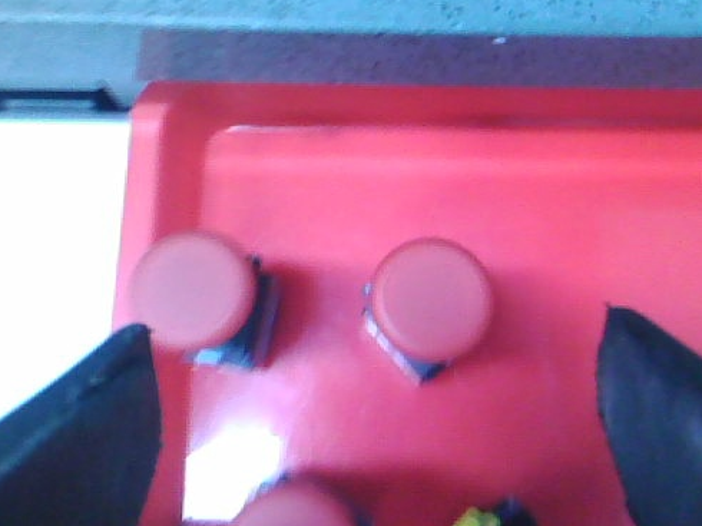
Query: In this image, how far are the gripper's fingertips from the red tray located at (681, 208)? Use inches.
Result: Distance is 8.9 in.
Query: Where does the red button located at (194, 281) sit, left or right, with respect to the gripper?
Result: For the red button located at (194, 281), it's left.
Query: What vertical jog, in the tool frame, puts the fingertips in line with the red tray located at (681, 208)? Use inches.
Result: You'd move 1.8 in down.
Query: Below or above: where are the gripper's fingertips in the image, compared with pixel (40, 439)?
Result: The gripper's fingertips appear above pixel (40, 439) in the image.
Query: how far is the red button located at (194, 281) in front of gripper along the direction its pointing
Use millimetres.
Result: 90 mm forward.
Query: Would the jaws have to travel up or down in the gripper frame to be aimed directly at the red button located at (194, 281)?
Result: It's down.
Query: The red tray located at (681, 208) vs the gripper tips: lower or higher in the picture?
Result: The red tray located at (681, 208) is higher in the picture.
